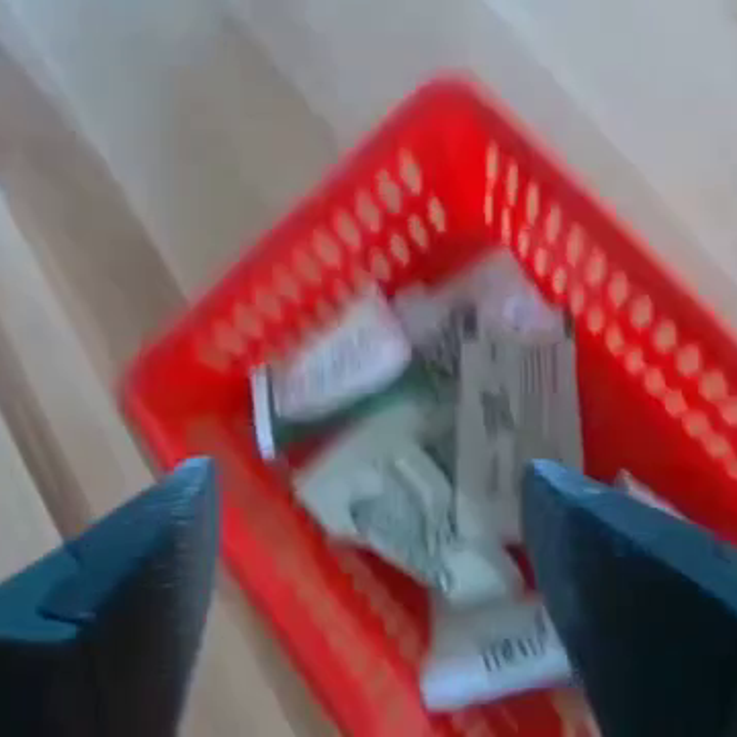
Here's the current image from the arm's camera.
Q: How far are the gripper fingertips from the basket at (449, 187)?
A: 10.3 centimeters.
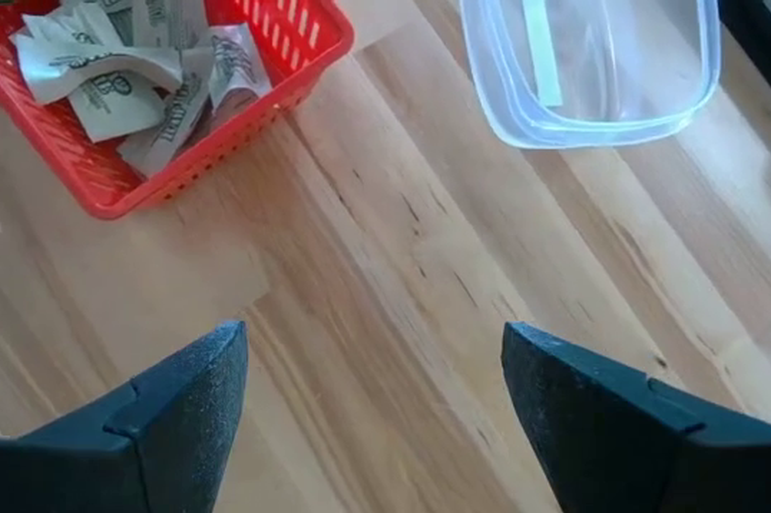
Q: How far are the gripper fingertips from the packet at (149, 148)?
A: 14.8 centimeters.
